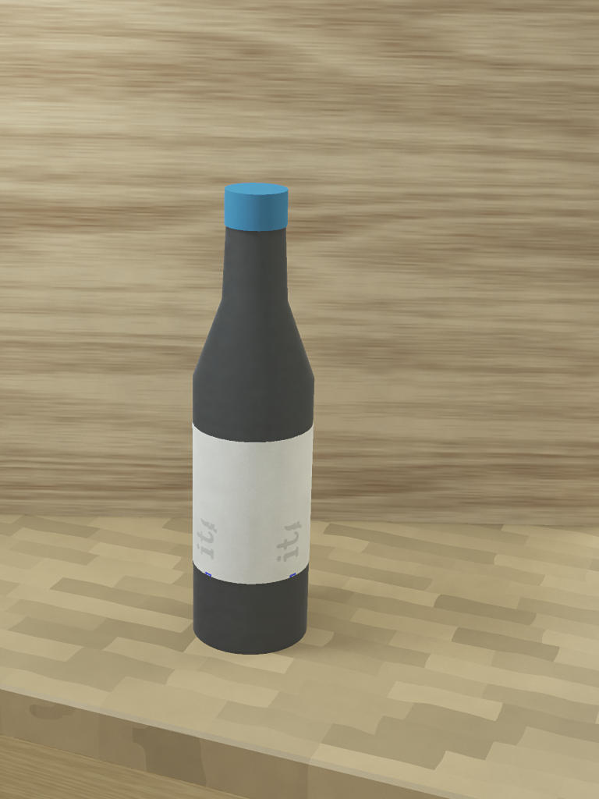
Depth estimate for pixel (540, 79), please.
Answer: about 737 millimetres
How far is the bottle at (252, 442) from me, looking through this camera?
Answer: about 633 millimetres
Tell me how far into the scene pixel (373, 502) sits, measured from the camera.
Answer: about 822 millimetres
